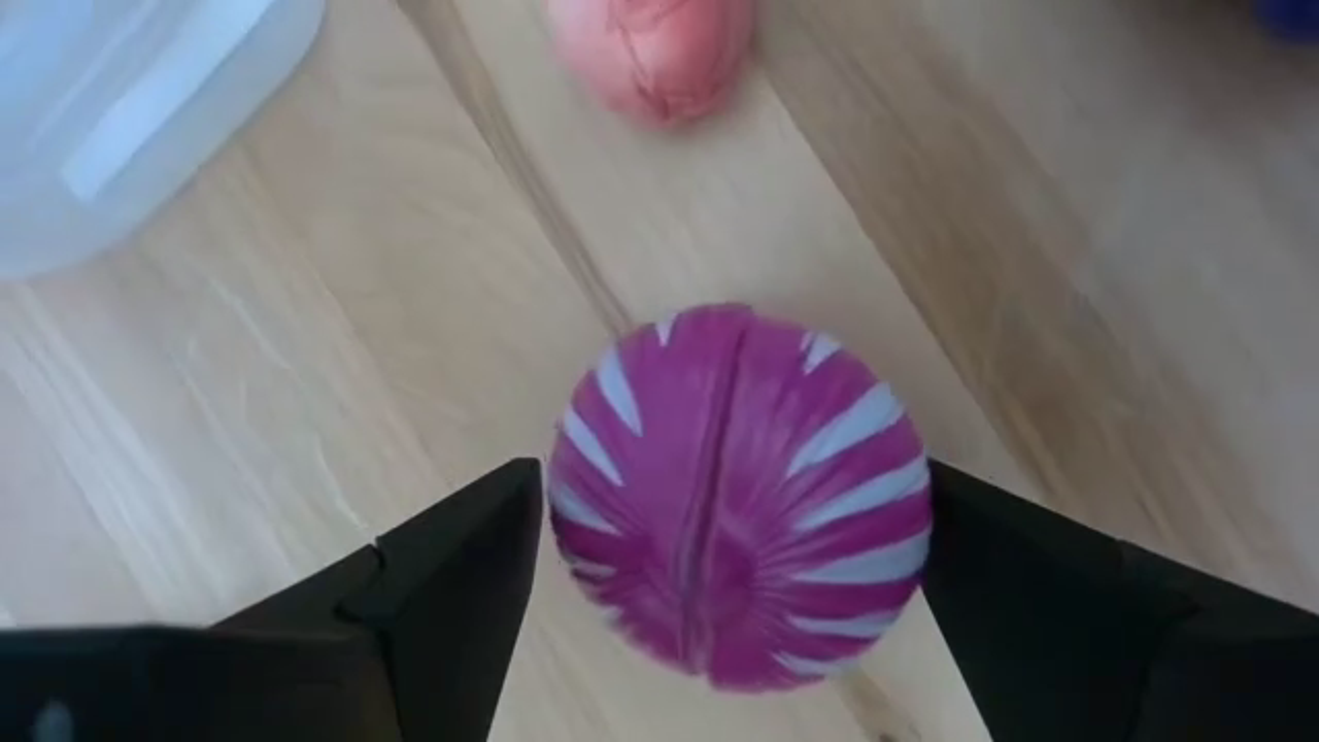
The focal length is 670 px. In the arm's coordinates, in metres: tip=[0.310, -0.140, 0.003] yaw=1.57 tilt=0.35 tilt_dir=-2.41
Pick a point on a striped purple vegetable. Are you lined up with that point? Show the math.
Striped purple vegetable: pixel (740, 489)
Where the gripper would land: (726, 493)
Gap right in the picture ≈ 0.006 m
Gap up in the picture ≈ 0.009 m
Picture right, in the arm's axes = (cos(yaw), sin(yaw)) = (cos(1.57), sin(1.57)) = (0.001, 1.000)
Picture up, in the arm's axes = (-sin(yaw), cos(yaw)) = (-1.000, 0.001)
Move = gap right × picture right + gap up × picture up = 0.006 × (0.001, 1.000) + 0.009 × (-1.000, 0.001) = (-0.009, 0.006) m
New position = tip + move = (0.310, -0.140) + (-0.009, 0.006) = (0.301, -0.134) m
Length of the move = √((-0.009)² + 0.006²) = 0.011 m
Lined up (within 0.02 m)? 0.011 < 0.02, so yes
